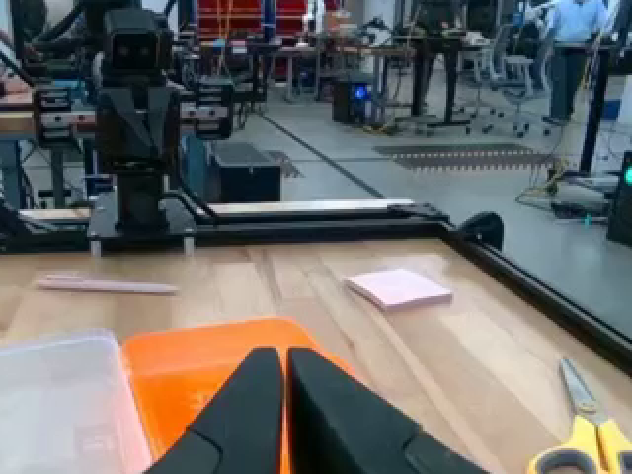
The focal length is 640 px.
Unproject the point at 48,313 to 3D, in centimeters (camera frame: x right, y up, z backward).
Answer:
(-24.7, -7.0, -56.0)

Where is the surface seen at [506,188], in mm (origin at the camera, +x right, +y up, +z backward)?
(1257, 317, -4533)

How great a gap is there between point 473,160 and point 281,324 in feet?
15.94

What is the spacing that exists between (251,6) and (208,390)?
5219 mm

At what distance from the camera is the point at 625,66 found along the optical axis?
3967 mm

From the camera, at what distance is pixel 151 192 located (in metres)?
0.74

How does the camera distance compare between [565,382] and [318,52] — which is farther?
[318,52]

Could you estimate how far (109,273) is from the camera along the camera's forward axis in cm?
66.6

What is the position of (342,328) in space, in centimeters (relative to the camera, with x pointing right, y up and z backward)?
(2.1, -8.1, -56.3)

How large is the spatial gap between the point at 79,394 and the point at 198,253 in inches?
12.53

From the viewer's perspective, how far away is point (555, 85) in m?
5.19

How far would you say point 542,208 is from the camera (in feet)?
14.96

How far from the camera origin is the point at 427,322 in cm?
58.6

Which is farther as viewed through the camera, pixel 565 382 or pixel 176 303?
pixel 176 303

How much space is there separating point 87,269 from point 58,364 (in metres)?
0.23

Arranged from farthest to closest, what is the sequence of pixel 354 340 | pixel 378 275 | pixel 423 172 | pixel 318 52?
1. pixel 318 52
2. pixel 423 172
3. pixel 378 275
4. pixel 354 340

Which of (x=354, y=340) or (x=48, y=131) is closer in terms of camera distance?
(x=354, y=340)

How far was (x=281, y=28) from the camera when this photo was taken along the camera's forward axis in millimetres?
5407

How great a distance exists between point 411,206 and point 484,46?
16.824ft

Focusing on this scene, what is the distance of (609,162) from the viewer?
4.99 m

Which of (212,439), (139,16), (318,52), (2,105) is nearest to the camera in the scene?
(212,439)

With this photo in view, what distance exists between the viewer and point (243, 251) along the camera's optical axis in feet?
2.45

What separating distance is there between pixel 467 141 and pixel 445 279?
16.672 ft
